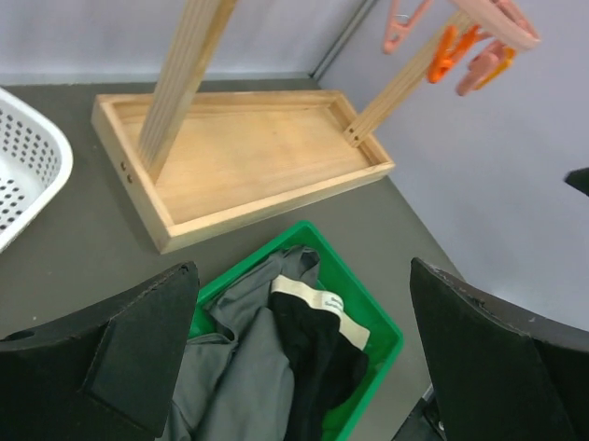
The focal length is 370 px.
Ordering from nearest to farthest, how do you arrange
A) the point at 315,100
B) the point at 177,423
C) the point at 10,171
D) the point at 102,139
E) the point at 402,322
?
the point at 177,423
the point at 10,171
the point at 102,139
the point at 402,322
the point at 315,100

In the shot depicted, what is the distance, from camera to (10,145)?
43.0cm

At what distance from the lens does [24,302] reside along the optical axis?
384 mm

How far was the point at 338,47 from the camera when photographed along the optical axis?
0.925 meters

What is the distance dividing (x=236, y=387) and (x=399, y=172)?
67.0cm

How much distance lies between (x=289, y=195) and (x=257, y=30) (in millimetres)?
377

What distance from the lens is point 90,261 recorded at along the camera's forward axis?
439 millimetres

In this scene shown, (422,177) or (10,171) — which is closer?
(10,171)

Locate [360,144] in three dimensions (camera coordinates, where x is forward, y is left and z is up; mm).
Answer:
(871, -159, 181)

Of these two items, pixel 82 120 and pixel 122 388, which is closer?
pixel 122 388

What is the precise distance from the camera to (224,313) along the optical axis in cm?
47.9

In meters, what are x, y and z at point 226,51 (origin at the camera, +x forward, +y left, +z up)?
(0.740, 0.138, 0.343)

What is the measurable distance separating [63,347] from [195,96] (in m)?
0.599

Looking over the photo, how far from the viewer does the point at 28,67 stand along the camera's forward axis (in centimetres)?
53.1

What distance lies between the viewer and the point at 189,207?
1.793 ft

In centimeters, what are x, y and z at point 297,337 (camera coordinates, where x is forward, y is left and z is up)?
(48.5, -0.4, -15.5)

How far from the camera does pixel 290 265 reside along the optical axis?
574 mm

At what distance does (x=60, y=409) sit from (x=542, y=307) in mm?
945

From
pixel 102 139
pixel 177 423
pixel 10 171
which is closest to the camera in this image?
pixel 177 423

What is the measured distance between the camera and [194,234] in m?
0.491

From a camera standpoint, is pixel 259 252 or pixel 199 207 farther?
pixel 199 207

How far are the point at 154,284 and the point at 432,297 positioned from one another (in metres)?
0.090

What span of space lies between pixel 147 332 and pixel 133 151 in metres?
0.439
